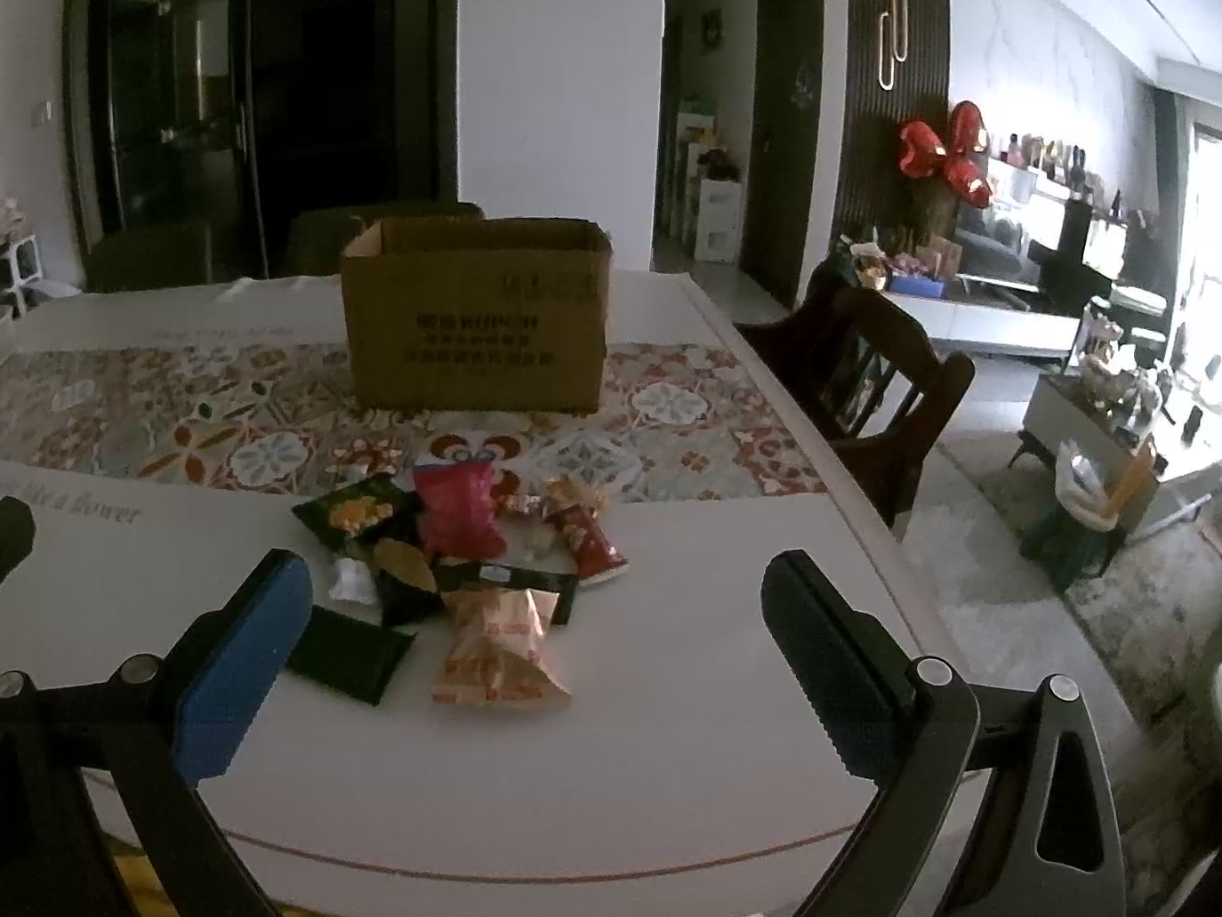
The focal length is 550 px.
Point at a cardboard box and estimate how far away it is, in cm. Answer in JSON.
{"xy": [462, 312], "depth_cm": 45.3}
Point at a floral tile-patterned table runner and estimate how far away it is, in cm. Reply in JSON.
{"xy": [685, 424], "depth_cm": 48.9}
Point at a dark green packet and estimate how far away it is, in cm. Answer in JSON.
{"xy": [343, 654], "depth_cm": 26.3}
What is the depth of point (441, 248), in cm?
56.5
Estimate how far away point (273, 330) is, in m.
0.681
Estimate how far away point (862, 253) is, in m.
2.086
